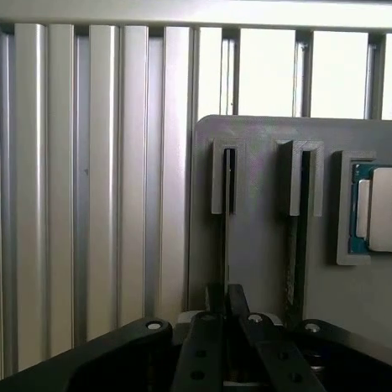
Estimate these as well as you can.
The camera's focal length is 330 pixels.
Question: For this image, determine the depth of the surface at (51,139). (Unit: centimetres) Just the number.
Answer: 18.3

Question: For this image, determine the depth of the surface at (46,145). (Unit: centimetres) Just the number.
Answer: 18.4

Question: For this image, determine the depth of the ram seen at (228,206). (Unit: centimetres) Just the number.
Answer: 15.4

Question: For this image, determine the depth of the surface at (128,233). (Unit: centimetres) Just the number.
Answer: 18.4

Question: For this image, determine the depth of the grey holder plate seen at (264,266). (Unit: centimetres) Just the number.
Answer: 17.6

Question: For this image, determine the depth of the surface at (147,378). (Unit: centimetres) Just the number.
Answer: 9.9

